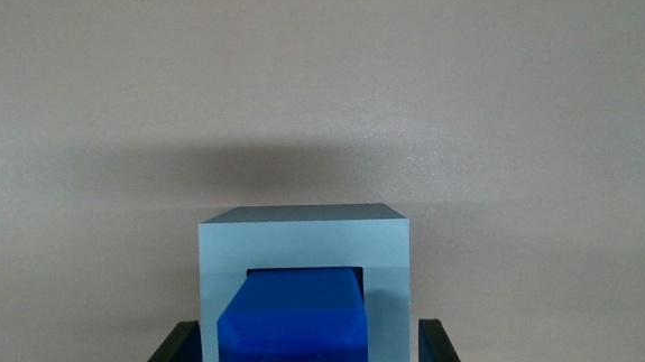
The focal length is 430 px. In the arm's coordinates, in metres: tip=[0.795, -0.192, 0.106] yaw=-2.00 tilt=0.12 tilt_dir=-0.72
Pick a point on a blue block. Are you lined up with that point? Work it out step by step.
Blue block: pixel (294, 325)
Where the gripper would land: (313, 322)
Offset right in the picture ≈ -0.004 m
Offset up in the picture ≈ 0.007 m
Picture right, in the arm's axes = (cos(yaw), sin(yaw)) = (cos(-2.00), sin(-2.00)) = (-0.416, -0.909)
Picture up, in the arm's axes = (-sin(yaw), cos(yaw)) = (0.909, -0.416)
Move = offset right * picture right + offset up * picture up = -0.004 * (-0.416, -0.909) + 0.007 * (0.909, -0.416) = (0.008, 0.001) m
Goal = tip + move = (0.795, -0.192) + (0.008, 0.001) = (0.803, -0.191) m
Distance to move = sqrt(0.008^2 + 0.001^2) = 0.008 m
Lined up (within 0.02 m)? 0.008 < 0.02, so yes
